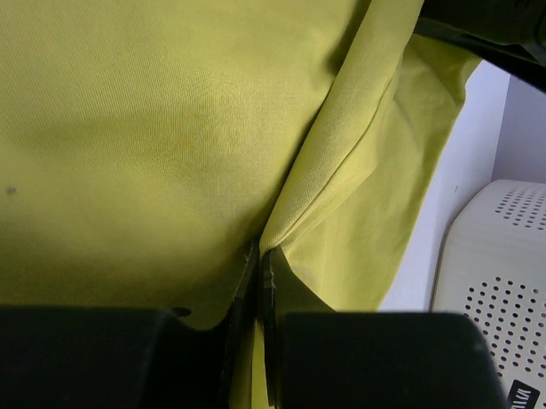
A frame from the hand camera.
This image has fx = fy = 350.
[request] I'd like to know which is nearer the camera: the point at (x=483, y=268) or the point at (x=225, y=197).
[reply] the point at (x=225, y=197)
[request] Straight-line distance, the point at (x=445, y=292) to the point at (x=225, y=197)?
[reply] ~33.8 centimeters
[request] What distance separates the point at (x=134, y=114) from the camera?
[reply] ~9.0 centimeters
